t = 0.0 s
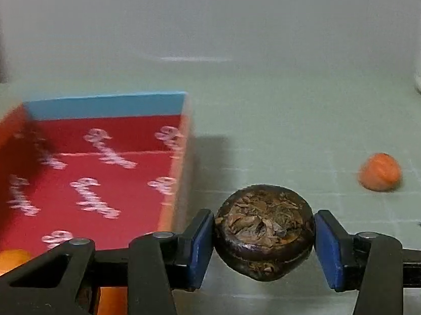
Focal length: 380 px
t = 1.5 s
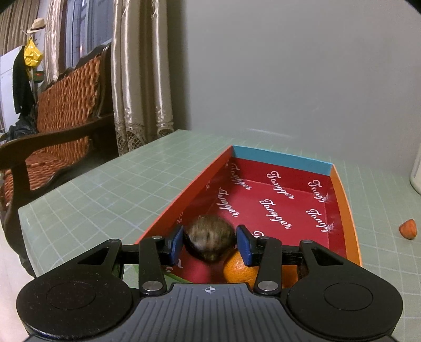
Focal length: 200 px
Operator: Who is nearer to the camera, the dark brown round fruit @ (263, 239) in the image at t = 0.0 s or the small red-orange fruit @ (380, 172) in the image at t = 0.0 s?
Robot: Between the dark brown round fruit @ (263, 239) in the image at t = 0.0 s and the small red-orange fruit @ (380, 172) in the image at t = 0.0 s, the lens is nearest to the dark brown round fruit.
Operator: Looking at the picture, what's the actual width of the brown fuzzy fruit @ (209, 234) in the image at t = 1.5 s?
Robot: The width across the brown fuzzy fruit @ (209, 234) in the image at t = 1.5 s works out to 4 cm.
